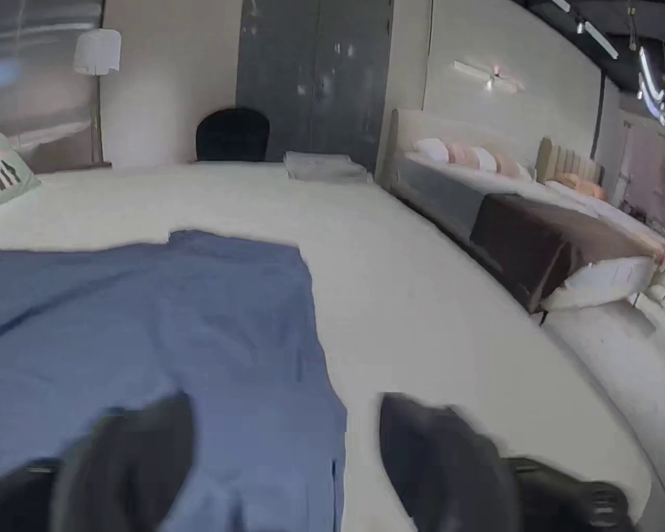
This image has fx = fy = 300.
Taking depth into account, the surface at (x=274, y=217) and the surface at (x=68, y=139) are 2.29 m apart.
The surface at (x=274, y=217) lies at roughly 0.65 m from the camera.
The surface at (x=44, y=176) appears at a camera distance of 0.91 m.
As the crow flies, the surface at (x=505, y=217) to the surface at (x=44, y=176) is 2.38 m.
